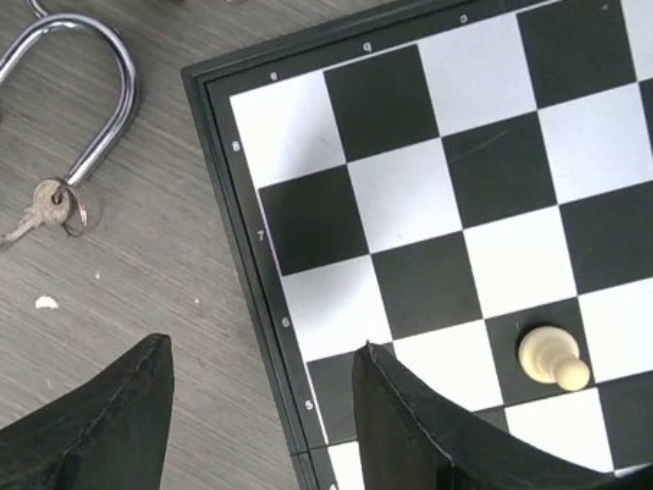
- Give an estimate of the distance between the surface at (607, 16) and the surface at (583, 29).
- Approx. 0.9 centimetres.
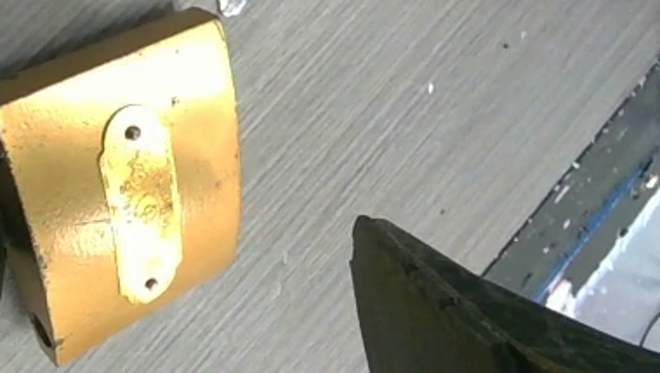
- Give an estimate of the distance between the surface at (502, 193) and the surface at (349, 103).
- Approx. 12.7 centimetres.
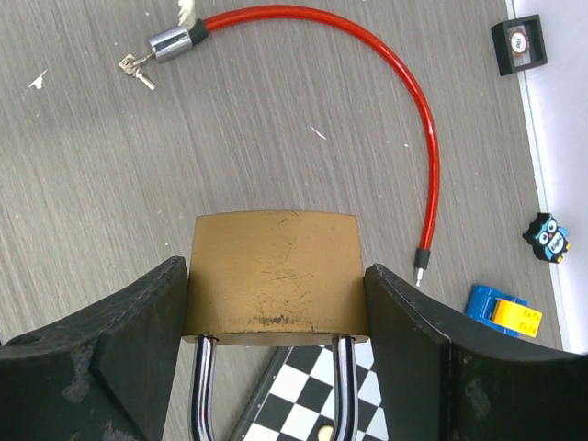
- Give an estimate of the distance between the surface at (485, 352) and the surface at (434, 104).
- Approx. 52.1 centimetres.
